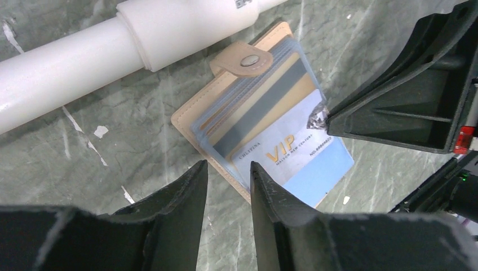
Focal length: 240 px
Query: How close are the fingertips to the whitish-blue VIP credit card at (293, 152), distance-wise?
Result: ~6.5 centimeters
